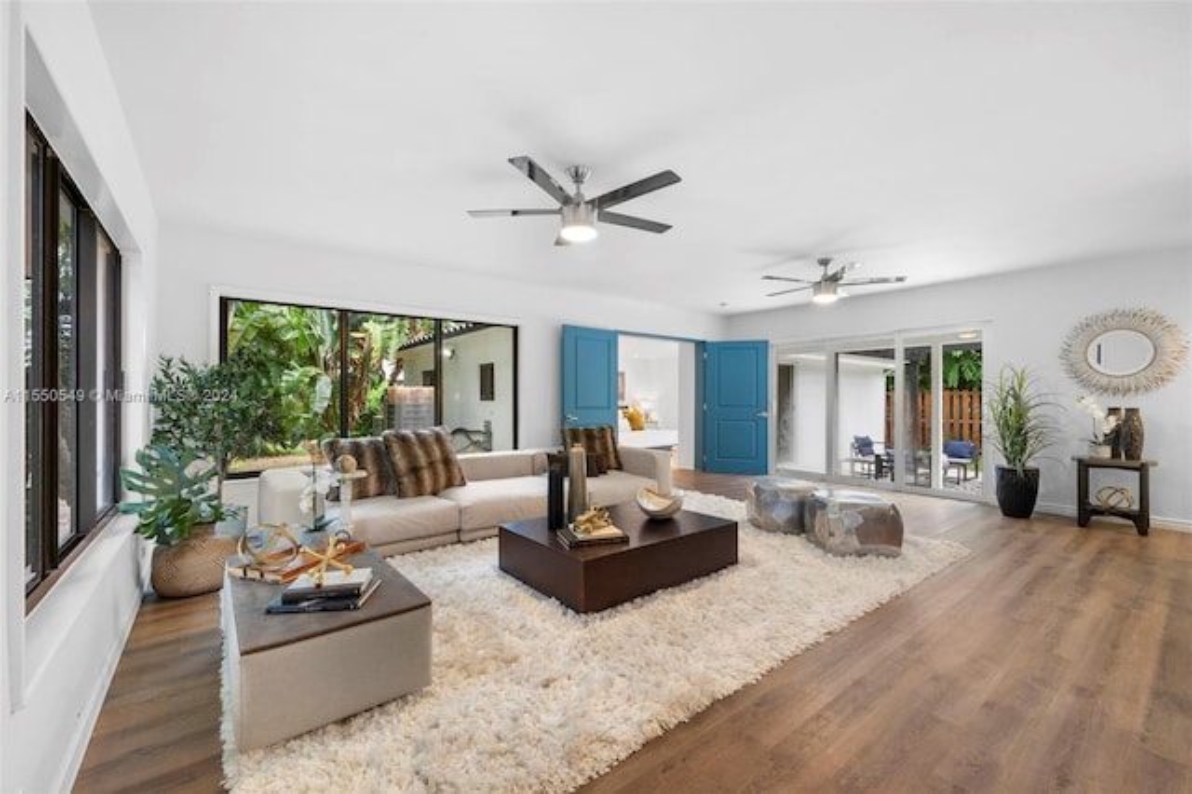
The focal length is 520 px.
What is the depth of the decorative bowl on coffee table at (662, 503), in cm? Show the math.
Endpoints: (635, 498), (682, 507)
Physical size ≈ 30.8 cm
Size in pixels = √((682 − 635)² + (507 − 498)²) = 48 px
Distance from the camera = focal length × physical size / size in pixels = 520 × 30.8 / 48 = 333.7 cm
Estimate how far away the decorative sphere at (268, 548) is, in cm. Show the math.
Endpoints: (237, 547), (300, 547)
Physical size ≈ 26.0 cm
Size in pixels = 300 − 237 = 63 px
Distance from the camera = focal length × physical size / size in pixels = 520 × 26.0 / 63 = 214.6 cm
